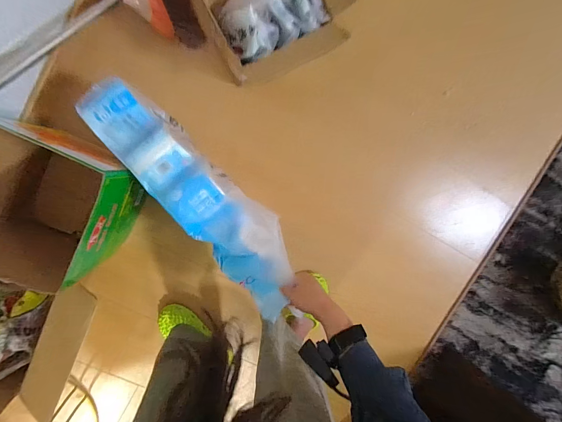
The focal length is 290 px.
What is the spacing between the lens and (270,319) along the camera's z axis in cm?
62.5

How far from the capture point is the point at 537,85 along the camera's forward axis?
33.28 inches

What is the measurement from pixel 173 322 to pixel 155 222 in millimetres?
280

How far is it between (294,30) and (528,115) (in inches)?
29.97

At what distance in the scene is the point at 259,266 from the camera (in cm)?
62.0

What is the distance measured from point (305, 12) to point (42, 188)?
0.76 metres

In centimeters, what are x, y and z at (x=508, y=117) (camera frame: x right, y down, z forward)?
(67.3, -27.5, 86.0)

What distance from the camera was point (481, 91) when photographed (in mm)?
827

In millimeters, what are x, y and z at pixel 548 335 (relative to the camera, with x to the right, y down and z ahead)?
(887, 411, 963)

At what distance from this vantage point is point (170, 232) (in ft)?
2.67

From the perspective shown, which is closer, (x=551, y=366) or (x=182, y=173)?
(x=182, y=173)

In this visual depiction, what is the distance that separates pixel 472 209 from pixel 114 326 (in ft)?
3.66

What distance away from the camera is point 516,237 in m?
0.91

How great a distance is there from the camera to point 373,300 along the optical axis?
973 mm

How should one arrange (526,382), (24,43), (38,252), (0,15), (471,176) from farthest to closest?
(526,382) → (471,176) → (38,252) → (24,43) → (0,15)

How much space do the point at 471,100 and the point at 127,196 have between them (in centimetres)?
95.5

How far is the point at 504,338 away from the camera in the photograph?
95.7 centimetres

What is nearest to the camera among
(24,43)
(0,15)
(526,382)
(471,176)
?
(0,15)

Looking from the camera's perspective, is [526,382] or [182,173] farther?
[526,382]

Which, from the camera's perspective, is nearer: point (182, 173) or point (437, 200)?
point (182, 173)

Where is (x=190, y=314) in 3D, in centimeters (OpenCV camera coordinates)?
(-25.2, 28.8, 80.8)

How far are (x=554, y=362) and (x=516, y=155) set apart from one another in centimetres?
72.4

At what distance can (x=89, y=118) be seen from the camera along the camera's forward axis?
555 mm
